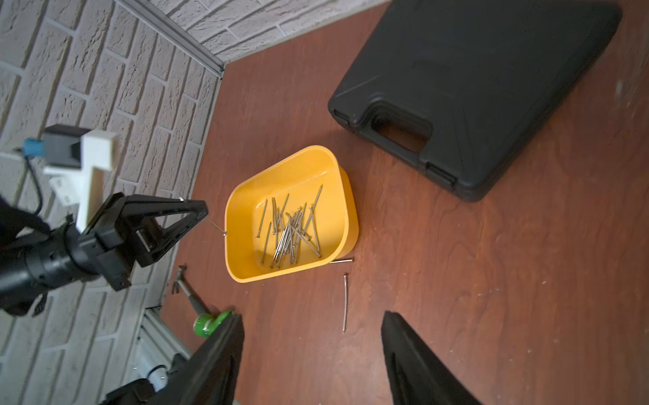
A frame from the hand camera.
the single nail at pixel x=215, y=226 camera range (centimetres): 55.4
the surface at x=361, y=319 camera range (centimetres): 31.5
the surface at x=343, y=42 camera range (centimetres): 43.5
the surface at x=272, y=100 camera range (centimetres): 52.5
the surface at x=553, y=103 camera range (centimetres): 21.5
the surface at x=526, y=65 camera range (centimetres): 21.2
